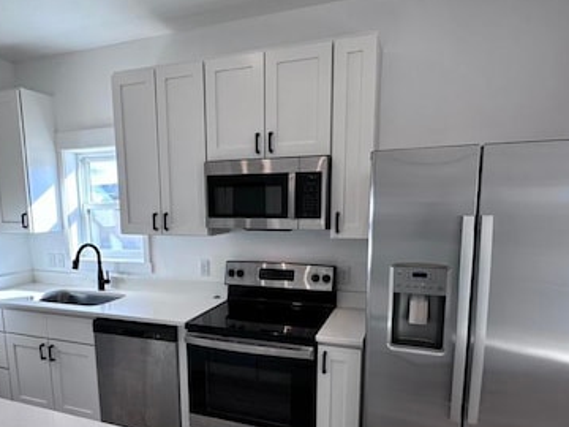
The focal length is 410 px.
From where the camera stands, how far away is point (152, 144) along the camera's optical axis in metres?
2.59

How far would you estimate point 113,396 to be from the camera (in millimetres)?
2322

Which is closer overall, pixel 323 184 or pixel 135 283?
pixel 323 184

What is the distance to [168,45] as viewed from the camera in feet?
9.63

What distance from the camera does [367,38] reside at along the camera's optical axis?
2.22 meters

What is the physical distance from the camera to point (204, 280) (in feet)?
9.35

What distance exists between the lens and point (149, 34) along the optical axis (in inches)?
115

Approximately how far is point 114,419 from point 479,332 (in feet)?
6.94

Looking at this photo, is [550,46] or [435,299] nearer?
[435,299]

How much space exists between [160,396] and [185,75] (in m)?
1.90

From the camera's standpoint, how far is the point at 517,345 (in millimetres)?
1598

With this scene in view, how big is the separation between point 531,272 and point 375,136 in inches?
40.6

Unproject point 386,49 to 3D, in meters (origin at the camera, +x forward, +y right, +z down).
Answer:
(2.53, 0.56, -0.90)

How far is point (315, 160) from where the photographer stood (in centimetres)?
224

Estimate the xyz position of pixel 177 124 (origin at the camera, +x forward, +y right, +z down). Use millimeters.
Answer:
(2535, -666, -520)

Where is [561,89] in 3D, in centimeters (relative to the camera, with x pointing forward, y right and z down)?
(231, 140, -60)

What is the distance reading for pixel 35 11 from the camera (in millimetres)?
2515

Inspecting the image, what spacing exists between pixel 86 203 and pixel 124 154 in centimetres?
87

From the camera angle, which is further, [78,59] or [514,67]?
[78,59]

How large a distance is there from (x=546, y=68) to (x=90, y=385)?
314 centimetres

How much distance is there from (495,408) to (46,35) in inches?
135

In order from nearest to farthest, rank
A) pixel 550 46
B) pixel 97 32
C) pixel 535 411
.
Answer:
pixel 535 411, pixel 550 46, pixel 97 32

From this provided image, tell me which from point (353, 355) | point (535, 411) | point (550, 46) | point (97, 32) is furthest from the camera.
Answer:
point (97, 32)
